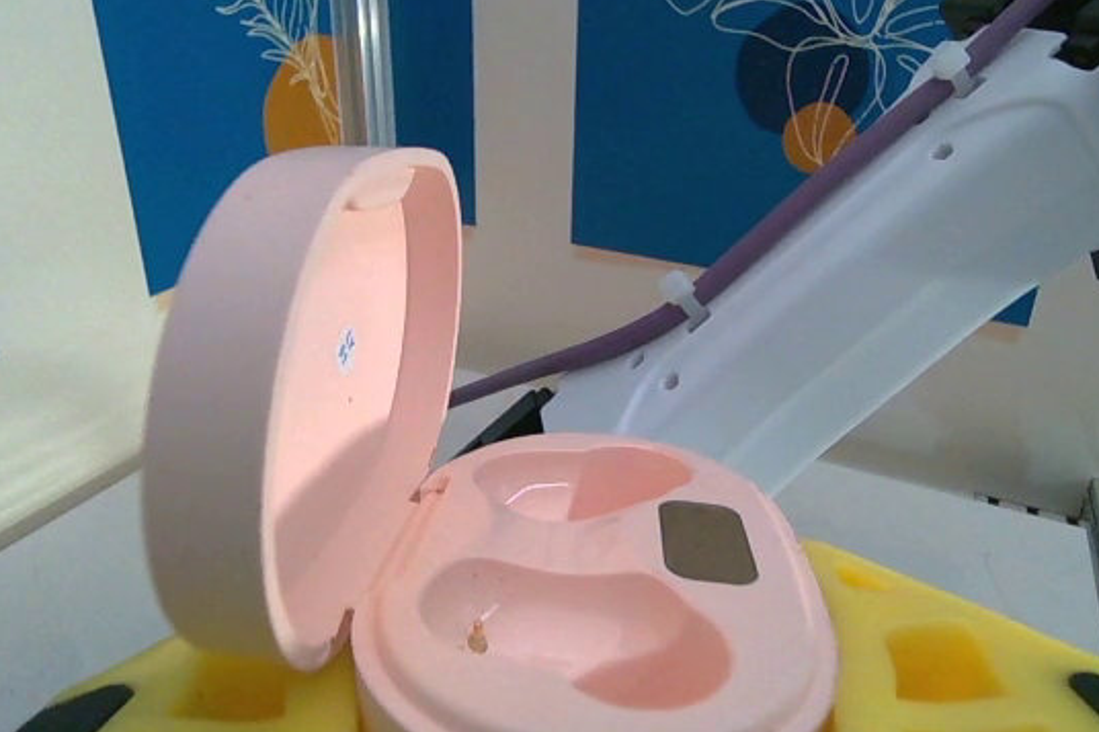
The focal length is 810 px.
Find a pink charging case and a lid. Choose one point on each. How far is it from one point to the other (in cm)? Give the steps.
Pink charging case: at (573, 612), depth ≈ 7.0 cm
Lid: at (327, 234), depth ≈ 5.8 cm
Difference across the image ≈ 3.7 cm
Depth difference = 7.0 − 5.8 = 1.2 cm
Distance = √(difference across the image² + depth difference²) = √(3.7² + 1.2²) = 3.9 cm
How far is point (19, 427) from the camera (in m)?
0.579
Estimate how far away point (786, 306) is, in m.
0.211
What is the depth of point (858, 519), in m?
0.621
